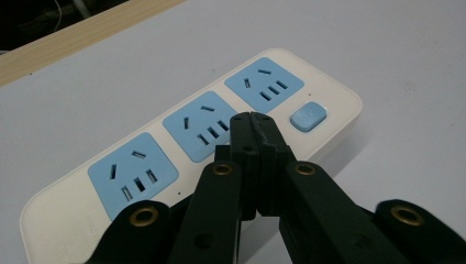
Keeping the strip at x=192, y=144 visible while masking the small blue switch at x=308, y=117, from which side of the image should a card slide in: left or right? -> Right
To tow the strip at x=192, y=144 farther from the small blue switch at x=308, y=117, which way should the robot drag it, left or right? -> Left
